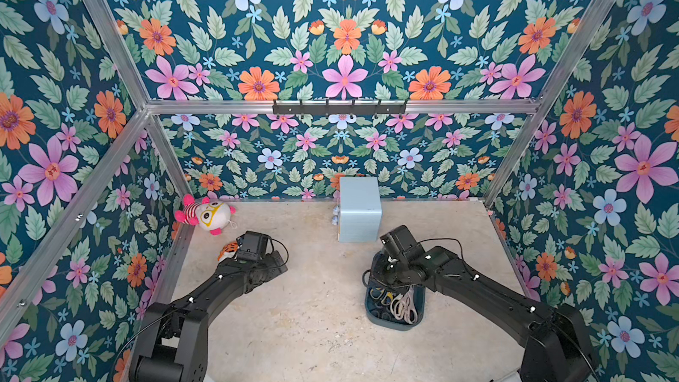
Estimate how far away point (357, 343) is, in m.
0.878
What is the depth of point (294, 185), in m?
1.213
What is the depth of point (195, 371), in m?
0.466
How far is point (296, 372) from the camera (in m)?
0.833
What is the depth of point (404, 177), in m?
1.193
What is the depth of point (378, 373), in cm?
83.4
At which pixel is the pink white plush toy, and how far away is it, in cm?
(213, 216), 108.9 cm
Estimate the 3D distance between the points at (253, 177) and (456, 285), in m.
0.859
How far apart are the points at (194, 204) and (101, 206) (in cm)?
35.0
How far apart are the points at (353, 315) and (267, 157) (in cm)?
61.9
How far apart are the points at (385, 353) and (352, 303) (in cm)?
17.0
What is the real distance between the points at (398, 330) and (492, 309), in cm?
42.9
